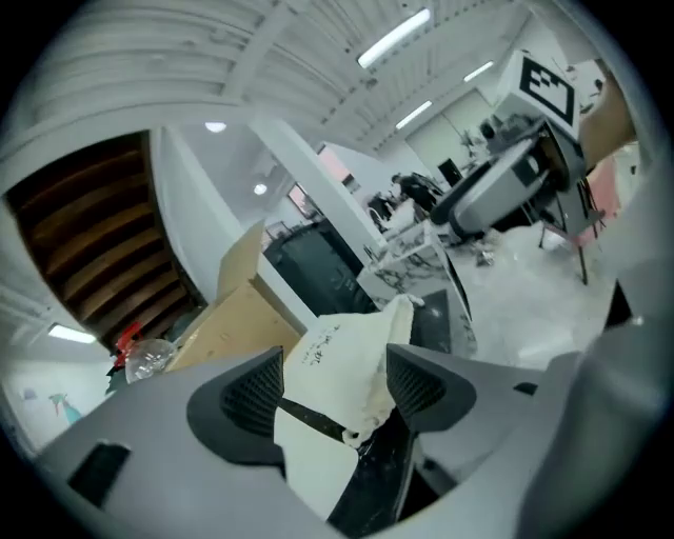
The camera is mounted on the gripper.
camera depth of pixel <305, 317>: 845 millimetres
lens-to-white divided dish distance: not in this picture
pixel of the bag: <340, 352>
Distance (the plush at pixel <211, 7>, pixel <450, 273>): no plush in view
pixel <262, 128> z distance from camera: 1177 millimetres
